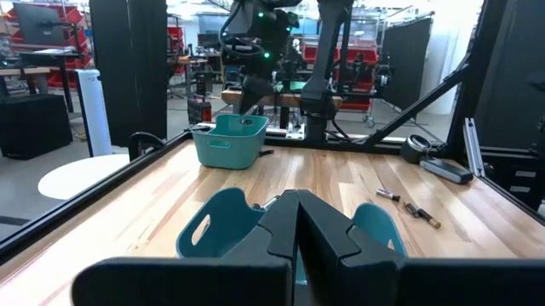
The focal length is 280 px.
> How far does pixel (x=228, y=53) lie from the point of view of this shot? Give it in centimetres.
About 52.2 centimetres
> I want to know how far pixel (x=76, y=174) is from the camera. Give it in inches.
About 39.6 inches
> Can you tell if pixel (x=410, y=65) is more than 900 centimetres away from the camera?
No
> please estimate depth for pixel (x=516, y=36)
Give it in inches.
About 27.2 inches
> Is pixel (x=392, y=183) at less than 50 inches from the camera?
Yes
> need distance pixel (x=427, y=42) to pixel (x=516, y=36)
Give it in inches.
About 165.3 inches
